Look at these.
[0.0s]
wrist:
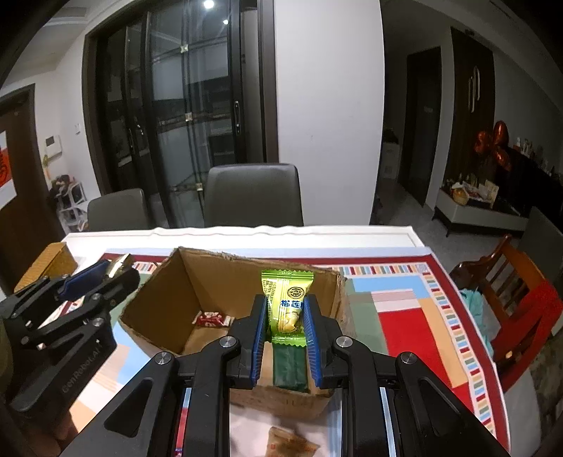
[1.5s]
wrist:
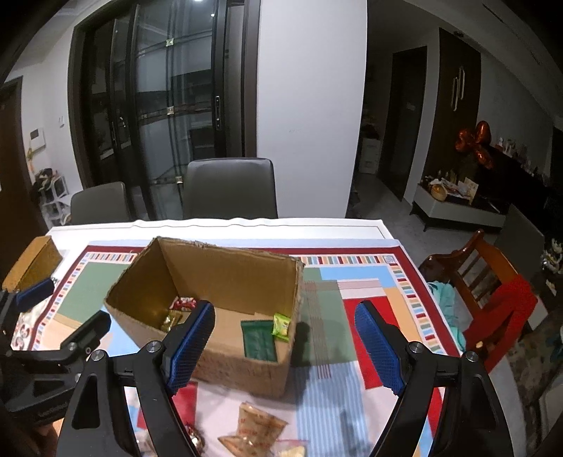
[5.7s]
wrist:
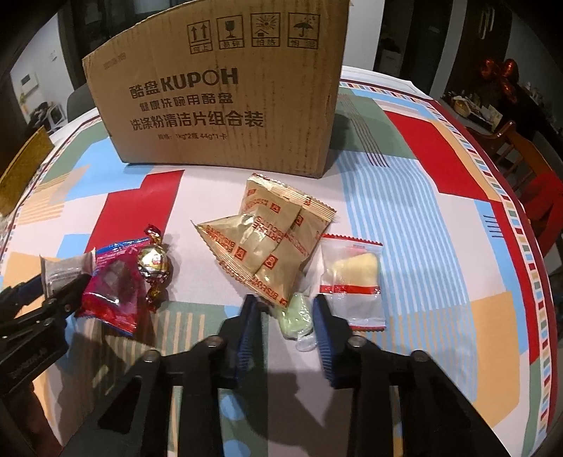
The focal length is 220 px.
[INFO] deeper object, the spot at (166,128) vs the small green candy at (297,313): the spot at (166,128)
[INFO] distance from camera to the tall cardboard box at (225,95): 0.120 meters
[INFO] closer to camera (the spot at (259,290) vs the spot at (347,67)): the spot at (259,290)
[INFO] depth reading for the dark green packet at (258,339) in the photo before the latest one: 0.314 meters
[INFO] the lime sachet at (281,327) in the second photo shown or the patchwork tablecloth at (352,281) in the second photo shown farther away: the patchwork tablecloth
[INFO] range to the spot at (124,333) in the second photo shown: 0.306 meters
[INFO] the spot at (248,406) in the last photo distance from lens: 0.097 meters
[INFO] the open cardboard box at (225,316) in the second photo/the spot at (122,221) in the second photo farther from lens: the spot at (122,221) in the second photo
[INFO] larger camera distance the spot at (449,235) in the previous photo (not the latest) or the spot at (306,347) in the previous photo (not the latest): the spot at (449,235) in the previous photo (not the latest)
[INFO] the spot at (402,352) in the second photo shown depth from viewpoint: 0.069 meters
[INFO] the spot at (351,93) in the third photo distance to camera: 0.307 meters
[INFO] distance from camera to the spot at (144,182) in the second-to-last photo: 1.367 meters
